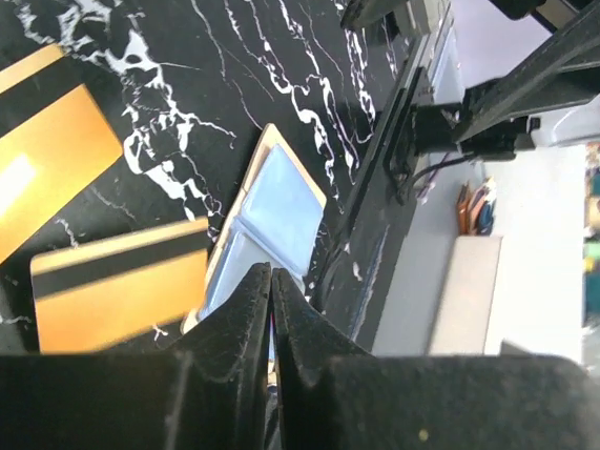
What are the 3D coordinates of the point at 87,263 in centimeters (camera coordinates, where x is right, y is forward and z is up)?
(-9.6, 20.0, -1.7)

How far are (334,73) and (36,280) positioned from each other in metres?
0.326

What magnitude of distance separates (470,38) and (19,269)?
0.795 m

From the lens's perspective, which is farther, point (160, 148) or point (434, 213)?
point (434, 213)

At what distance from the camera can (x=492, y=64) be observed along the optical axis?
0.802 meters

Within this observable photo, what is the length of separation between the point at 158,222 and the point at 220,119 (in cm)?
8.4

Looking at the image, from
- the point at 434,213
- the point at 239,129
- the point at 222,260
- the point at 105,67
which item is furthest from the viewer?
the point at 434,213

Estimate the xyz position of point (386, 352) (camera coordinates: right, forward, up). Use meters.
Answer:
(0.101, 0.547, -0.151)

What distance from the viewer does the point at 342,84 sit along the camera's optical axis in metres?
0.437

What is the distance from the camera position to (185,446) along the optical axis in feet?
0.119

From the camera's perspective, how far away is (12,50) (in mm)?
181

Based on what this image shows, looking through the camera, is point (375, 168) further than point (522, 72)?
Yes

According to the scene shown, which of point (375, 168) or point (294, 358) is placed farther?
point (375, 168)

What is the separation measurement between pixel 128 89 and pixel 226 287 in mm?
131

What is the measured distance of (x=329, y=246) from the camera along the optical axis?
0.424 meters

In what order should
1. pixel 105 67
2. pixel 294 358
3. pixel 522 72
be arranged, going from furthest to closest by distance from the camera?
pixel 105 67 > pixel 522 72 > pixel 294 358

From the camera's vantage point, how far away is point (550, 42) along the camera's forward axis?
14.9 centimetres

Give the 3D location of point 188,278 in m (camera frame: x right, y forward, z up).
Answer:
(-0.062, 0.251, -0.030)

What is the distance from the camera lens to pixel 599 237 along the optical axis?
8.491ft

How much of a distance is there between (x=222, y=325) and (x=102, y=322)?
0.149m

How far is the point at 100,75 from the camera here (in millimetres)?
217

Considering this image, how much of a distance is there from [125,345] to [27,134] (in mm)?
118

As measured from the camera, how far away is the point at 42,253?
0.638 ft
